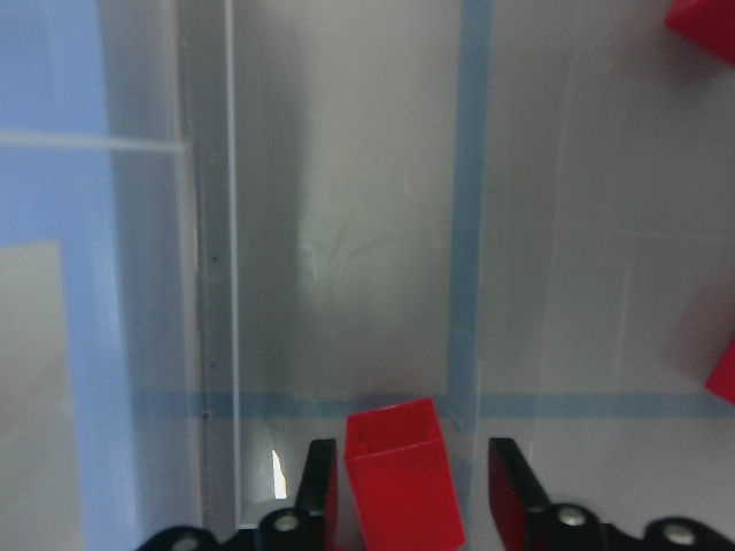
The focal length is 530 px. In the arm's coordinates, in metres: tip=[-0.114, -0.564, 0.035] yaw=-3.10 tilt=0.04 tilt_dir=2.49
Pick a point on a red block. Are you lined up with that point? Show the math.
Red block: at (402, 475)
Going straight down, the gripper lands at: (411, 464)
Error right in the image ≈ -0.002 m
Error up in the image ≈ -0.003 m
Image right, in the arm's axes = (cos(yaw), sin(yaw)) = (cos(-3.10), sin(-3.10)) = (-0.999, -0.042)
Image up, in the arm's axes = (-sin(yaw), cos(yaw)) = (0.042, -0.999)
Move = error right × image right + error up × image up = -0.002 × (-0.999, -0.042) + (-0.003) × (0.042, -0.999) = (0.002, 0.003) m
New position = tip + move = (-0.114, -0.564) + (0.002, 0.003) = (-0.112, -0.561) m
Length of the move = √(0.002² + 0.003²) = 0.004 m
Lined up (within 0.02 m)? 0.004 < 0.02, so yes
